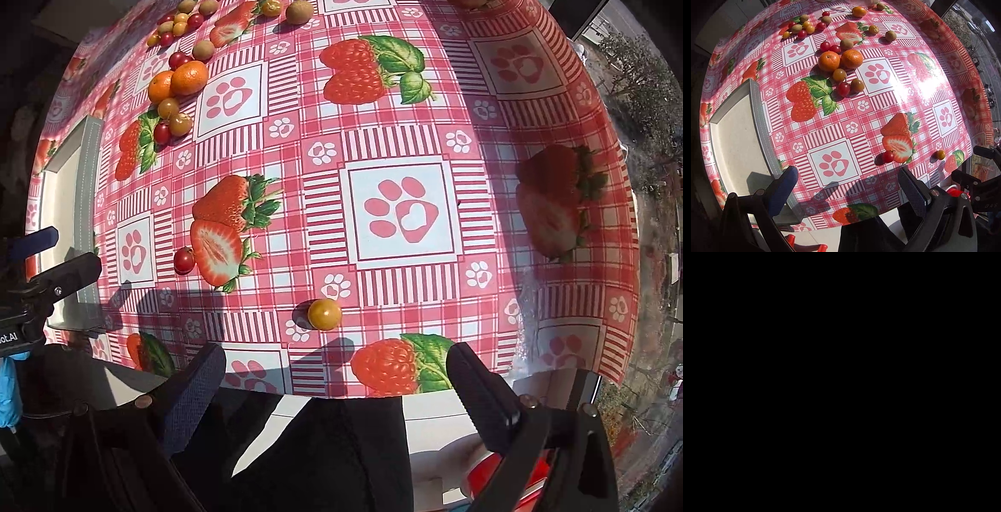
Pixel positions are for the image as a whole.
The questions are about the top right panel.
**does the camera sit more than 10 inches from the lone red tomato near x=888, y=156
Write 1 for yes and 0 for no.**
0

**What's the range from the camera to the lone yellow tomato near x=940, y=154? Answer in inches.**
7.1 inches

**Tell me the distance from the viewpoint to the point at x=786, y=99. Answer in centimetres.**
19.7 centimetres

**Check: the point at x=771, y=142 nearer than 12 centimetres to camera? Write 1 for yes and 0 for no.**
0

